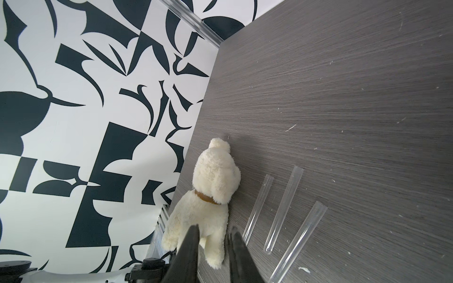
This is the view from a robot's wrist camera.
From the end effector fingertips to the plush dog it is 247 mm.
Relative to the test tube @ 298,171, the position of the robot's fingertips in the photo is lower.
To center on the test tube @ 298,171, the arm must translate right.
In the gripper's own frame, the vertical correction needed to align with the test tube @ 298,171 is 78 mm down.
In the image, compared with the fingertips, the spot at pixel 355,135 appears higher.
